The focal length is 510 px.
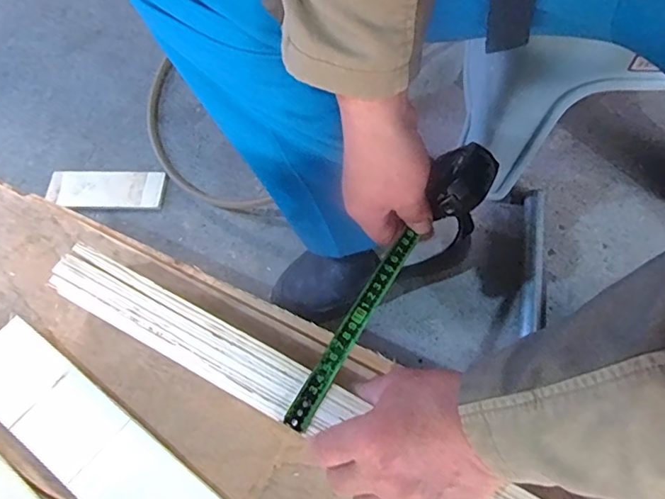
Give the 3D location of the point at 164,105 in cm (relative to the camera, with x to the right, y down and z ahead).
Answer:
(-27.6, -23.7, 83.9)

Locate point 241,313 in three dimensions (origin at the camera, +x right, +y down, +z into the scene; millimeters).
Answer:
(-88, 62, 492)

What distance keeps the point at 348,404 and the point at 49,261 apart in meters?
0.362

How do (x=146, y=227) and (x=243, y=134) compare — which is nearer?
(x=243, y=134)

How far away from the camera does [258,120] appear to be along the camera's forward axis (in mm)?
489

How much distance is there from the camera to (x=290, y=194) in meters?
0.556

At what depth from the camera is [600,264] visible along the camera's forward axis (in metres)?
0.661

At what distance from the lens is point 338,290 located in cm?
62.9

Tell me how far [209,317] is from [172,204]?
38.9 cm

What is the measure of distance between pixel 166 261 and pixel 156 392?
0.135 meters

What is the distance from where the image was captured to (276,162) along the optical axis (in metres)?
0.524

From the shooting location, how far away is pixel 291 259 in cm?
69.9

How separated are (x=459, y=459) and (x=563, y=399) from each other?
0.088 m

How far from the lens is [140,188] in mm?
774

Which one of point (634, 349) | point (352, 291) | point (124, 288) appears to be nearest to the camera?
point (634, 349)

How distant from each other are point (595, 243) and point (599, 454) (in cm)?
48.7

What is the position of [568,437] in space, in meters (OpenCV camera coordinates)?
(0.126, 0.100, 0.268)

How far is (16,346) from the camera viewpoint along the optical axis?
0.483 m

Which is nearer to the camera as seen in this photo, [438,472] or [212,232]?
[438,472]

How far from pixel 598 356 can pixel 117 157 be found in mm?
753

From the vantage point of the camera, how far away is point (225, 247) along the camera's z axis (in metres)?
0.726

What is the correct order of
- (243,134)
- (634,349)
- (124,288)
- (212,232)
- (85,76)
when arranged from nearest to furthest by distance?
1. (634,349)
2. (124,288)
3. (243,134)
4. (212,232)
5. (85,76)

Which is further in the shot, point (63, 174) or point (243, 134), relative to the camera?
point (63, 174)
